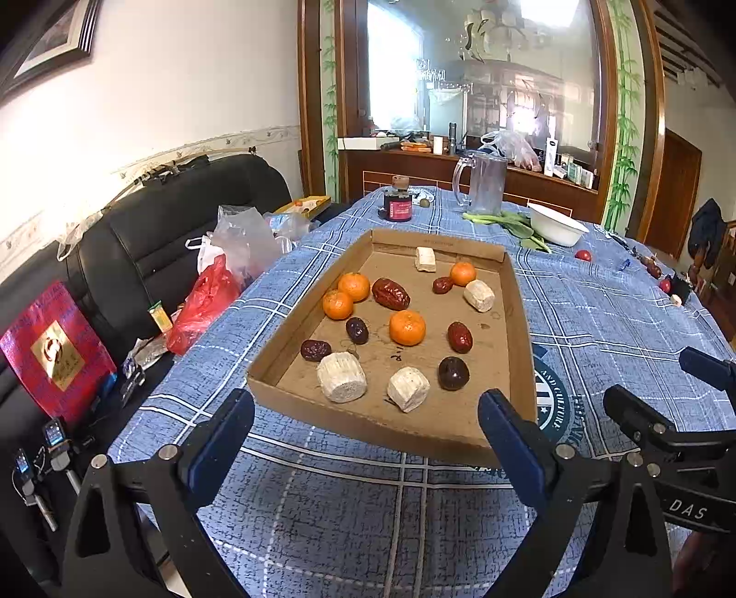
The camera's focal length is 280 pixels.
Could you check which is nearer to the camera, pixel x=188, y=419 or pixel x=261, y=256?
Pixel x=188, y=419.
What's the distance from my viewpoint to the shallow cardboard tray @ x=520, y=322?
0.244 m.
depth of the big date @ x=389, y=293
0.296 m.
Find the real distance, not the image one, between the big date @ x=389, y=293 and the shallow cardboard tray @ x=520, y=322.
0.137 m.
Depth reading at pixel x=505, y=339?
0.265 m.
What distance is pixel x=360, y=99 from the camera at?
1.189 m.
I want to know how far pixel x=525, y=436 is from the camera.
0.070 m.
Who's closer to the camera, pixel x=526, y=118 or pixel x=227, y=292?
Pixel x=227, y=292.
